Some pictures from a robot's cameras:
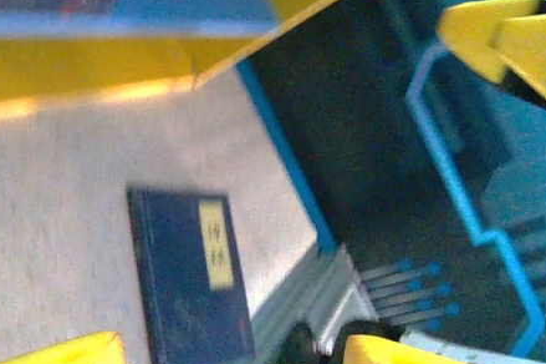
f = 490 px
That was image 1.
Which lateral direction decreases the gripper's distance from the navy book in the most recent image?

Left

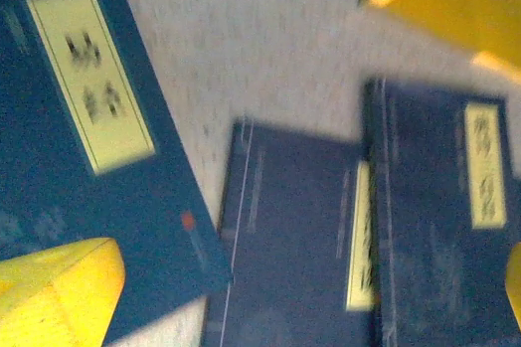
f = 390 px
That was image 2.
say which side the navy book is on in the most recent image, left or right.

Left

